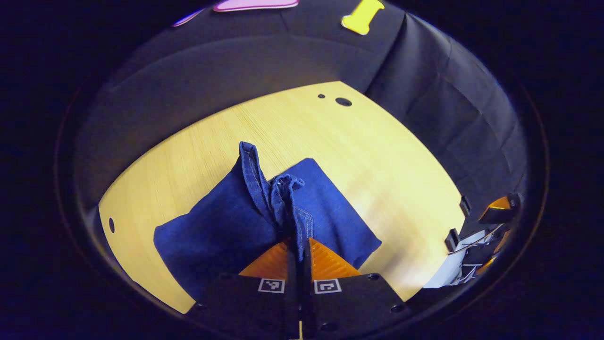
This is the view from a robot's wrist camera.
Pixel (247, 98) is how far from the camera in cm?
Answer: Approximately 32.4 cm.
By what amount is pixel (210, 93) deeper than pixel (260, 273) in cm?
Answer: Approximately 15.3 cm.
In the actual world, pixel (247, 98) is how far from pixel (262, 261) in cm?
Answer: Approximately 38.5 cm.
21 cm: is pixel (262, 261) farther than that from the camera?
Answer: No.
need distance pixel (210, 93) to pixel (260, 273)
I need it in cm.
Answer: Approximately 34.5 cm.
How far does the camera sit from pixel (327, 264) in cm?
Answer: Approximately 9.1 cm.
Order pixel (201, 75) and pixel (272, 272) by distance to the camera: which is closest?
Answer: Pixel (272, 272).
